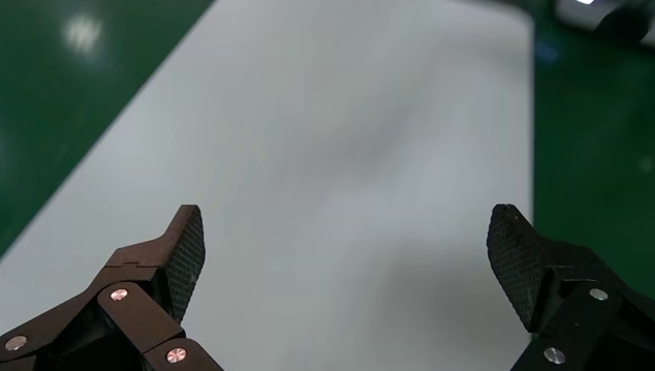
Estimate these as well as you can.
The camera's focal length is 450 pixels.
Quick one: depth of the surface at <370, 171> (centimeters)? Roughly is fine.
roughly 62 cm
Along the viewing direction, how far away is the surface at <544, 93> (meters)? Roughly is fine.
roughly 2.06 m
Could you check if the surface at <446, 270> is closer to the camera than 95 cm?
yep
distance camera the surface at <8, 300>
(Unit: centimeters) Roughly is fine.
roughly 44 cm
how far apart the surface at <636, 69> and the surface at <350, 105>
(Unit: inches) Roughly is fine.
roughly 91 in
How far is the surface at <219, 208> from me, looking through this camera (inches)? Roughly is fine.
roughly 21 in
